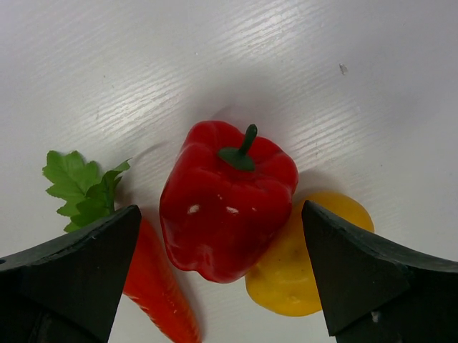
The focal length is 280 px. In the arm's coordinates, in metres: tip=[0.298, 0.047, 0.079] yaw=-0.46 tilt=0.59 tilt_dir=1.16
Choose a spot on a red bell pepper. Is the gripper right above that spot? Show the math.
Red bell pepper: pixel (225, 206)
Spot straight below the gripper: (220, 209)
Offset right in the picture ≈ 0.003 m
Offset up in the picture ≈ 0.005 m
Picture right, in the arm's axes = (cos(yaw), sin(yaw)) = (cos(-0.46), sin(-0.46)) = (0.896, -0.444)
Picture up, in the arm's axes = (-sin(yaw), cos(yaw)) = (0.444, 0.896)
Move = offset right * picture right + offset up * picture up = 0.003 * (0.896, -0.444) + 0.005 * (0.444, 0.896) = (0.005, 0.003) m
New position = tip + move = (0.298, 0.047) + (0.005, 0.003) = (0.303, 0.050) m
Length of the move = sqrt(0.005^2 + 0.003^2) = 0.006 m
Lined up (within 0.02 m)? 0.006 < 0.02, so yes
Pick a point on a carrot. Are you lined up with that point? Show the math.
Carrot: pixel (152, 286)
Spot straight below the gripper: (220, 209)
Offset right in the picture ≈ -0.054 m
Offset up in the picture ≈ -0.075 m
Picture right, in the arm's axes = (cos(yaw), sin(yaw)) = (cos(-0.46), sin(-0.46)) = (0.896, -0.444)
Picture up, in the arm's axes = (-sin(yaw), cos(yaw)) = (0.444, 0.896)
Move = offset right * picture right + offset up * picture up = -0.054 * (0.896, -0.444) + (-0.075) * (0.444, 0.896) = (-0.082, -0.043) m
New position = tip + move = (0.298, 0.047) + (-0.082, -0.043) = (0.216, 0.004) m
Length of the move = sqrt((-0.082)^2 + (-0.043)^2) = 0.093 m
Lined up (within 0.02 m)? 0.093 >= 0.02, so no
